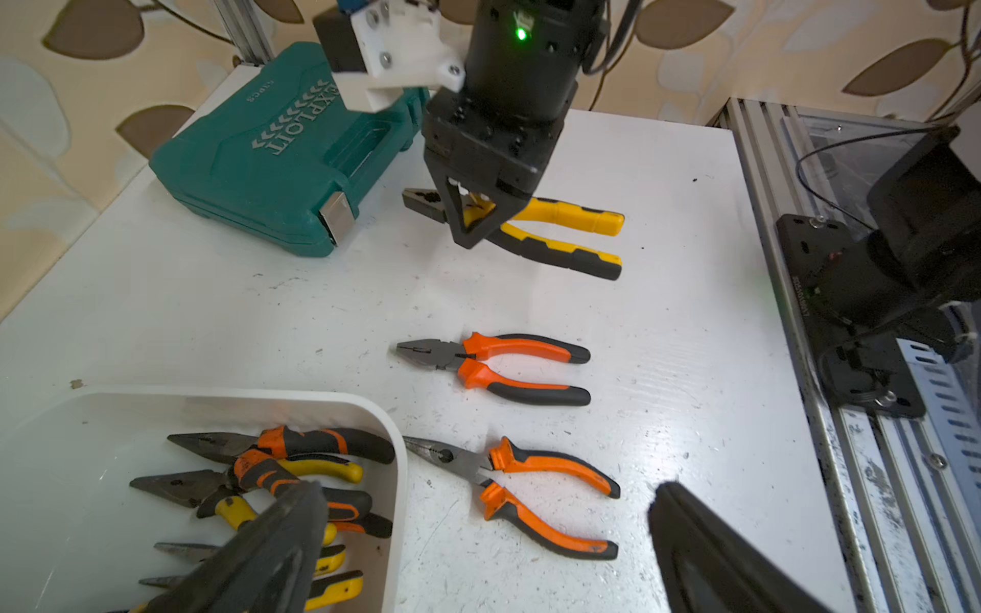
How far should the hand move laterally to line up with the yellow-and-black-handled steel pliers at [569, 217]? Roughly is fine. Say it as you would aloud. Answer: right: two inches
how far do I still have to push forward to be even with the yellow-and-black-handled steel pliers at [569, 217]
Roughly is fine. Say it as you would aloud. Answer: seven inches
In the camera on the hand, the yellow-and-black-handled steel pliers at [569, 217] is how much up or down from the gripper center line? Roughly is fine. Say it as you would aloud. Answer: up: one inch
